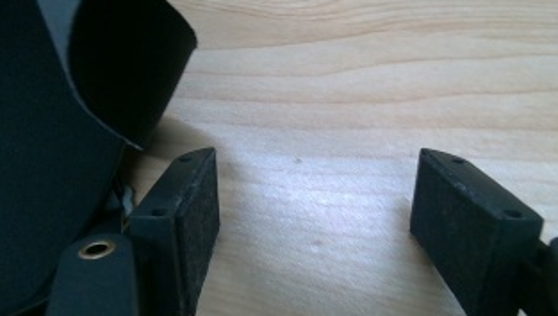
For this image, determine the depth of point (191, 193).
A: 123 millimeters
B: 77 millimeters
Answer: B
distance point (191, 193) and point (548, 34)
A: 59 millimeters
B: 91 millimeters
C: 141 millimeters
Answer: C
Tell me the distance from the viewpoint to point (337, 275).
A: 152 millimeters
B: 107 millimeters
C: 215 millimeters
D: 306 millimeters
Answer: B
